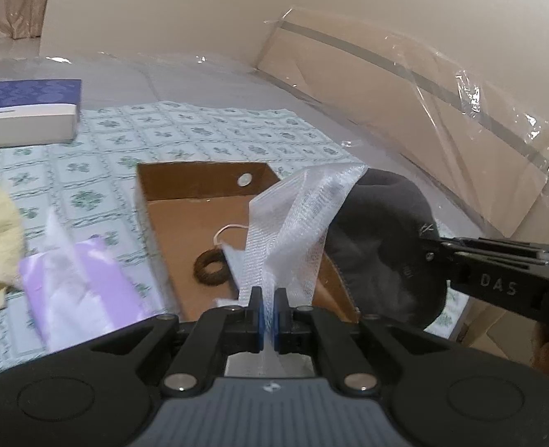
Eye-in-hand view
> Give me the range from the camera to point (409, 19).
1068 millimetres.
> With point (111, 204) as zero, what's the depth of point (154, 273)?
-69 millimetres.
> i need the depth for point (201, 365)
67 millimetres.
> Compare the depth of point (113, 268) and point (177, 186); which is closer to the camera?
Point (113, 268).
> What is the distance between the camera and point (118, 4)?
954 millimetres.
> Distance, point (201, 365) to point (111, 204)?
398 millimetres.
